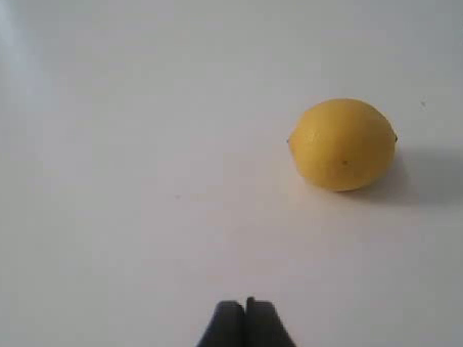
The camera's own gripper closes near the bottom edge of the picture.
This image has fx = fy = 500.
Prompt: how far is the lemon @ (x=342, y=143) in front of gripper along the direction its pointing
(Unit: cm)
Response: The lemon @ (x=342, y=143) is 17.4 centimeters ahead.

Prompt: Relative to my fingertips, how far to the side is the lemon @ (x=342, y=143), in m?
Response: 0.057 meters to the right, roughly.

